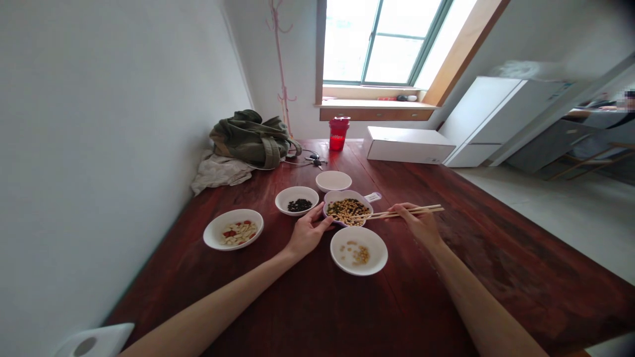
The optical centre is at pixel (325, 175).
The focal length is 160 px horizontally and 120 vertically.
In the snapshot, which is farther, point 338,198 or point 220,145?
point 220,145

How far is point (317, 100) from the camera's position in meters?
1.649

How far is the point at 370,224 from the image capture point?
457 mm

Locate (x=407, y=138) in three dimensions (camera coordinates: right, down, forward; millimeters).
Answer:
(361, -220, 695)

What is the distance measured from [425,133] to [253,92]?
1413 millimetres

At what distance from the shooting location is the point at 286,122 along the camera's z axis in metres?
1.640

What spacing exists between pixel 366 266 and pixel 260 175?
50.0cm

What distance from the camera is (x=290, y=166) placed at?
660mm

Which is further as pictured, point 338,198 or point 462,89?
point 462,89

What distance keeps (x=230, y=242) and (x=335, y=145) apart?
62.5 cm

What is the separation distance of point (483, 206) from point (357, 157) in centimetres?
51.0

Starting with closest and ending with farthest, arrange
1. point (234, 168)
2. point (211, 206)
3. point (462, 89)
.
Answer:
point (211, 206) → point (234, 168) → point (462, 89)

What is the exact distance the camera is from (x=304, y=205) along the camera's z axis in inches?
18.64

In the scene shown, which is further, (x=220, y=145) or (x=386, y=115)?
(x=386, y=115)

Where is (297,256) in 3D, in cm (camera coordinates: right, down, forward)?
(-5.5, 21.0, 30.9)

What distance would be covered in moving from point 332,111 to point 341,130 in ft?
4.442

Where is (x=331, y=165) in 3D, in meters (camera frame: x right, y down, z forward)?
(0.027, -0.061, 0.696)

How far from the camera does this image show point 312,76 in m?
1.407

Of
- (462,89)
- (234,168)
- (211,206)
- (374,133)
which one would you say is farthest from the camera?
(462,89)

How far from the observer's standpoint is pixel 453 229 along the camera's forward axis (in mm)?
440

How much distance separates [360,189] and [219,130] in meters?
0.575

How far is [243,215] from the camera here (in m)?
0.400

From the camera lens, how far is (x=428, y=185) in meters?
0.599
